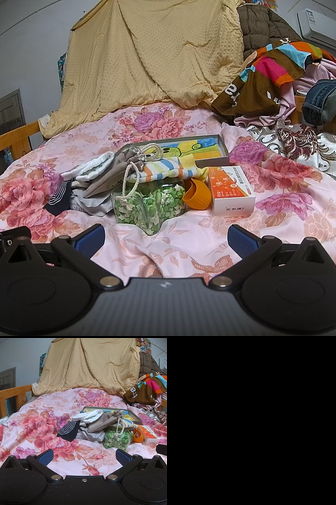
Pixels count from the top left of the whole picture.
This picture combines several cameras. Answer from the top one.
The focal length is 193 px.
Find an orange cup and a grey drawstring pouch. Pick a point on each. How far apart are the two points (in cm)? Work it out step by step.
Orange cup: pixel (196, 197), depth ≈ 33.0 cm
Grey drawstring pouch: pixel (112, 175), depth ≈ 33.8 cm
Offset in the image plane ≈ 15.4 cm
Depth offset = 33.8 - 33.0 = 0.8 cm
Total distance = √(offset in the image plane² + depth offset²) = √(15.4² + 0.8²) = 15.4 cm
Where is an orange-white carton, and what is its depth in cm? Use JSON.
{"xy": [232, 190], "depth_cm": 33.0}
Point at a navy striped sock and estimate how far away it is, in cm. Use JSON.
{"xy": [59, 198], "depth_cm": 37.4}
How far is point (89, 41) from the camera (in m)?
1.018
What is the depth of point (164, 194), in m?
0.343
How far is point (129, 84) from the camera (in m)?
0.930
